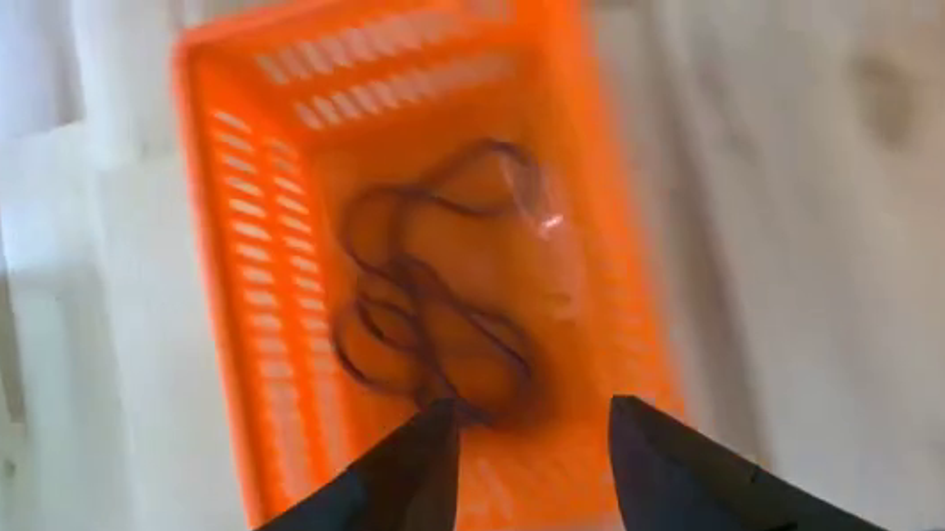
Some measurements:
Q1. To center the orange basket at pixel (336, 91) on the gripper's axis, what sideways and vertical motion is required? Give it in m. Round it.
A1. left by 0.06 meters and up by 0.06 meters

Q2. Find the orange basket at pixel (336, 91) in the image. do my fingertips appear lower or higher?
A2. lower

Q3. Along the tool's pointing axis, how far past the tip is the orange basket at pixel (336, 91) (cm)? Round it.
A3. ~11 centimeters

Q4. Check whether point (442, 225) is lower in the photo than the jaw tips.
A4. no

